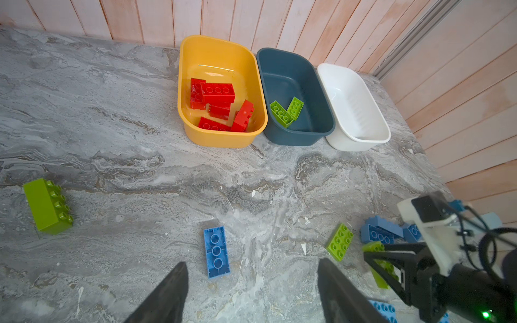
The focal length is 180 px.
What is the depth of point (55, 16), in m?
0.368
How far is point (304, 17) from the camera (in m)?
0.497
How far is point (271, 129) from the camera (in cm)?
37.4
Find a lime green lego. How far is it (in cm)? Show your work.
Location: (340, 242)
Opposite edges: (332, 255), (348, 229)
Apparent size = √((348 − 332)² + (255 − 229)²) = 31 px
True size ≈ 6.1 cm
Depth = focal length × true size / apparent size = 180 × 6.1 / 31 = 35.4 cm
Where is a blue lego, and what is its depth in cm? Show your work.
Location: (218, 264)
Opposite edges: (206, 253), (227, 250)
Apparent size = √((227 − 206)² + (253 − 250)²) = 21 px
True size ≈ 3.1 cm
Depth = focal length × true size / apparent size = 180 × 3.1 / 21 = 26.6 cm
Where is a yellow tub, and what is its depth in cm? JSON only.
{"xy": [214, 59], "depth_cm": 43.6}
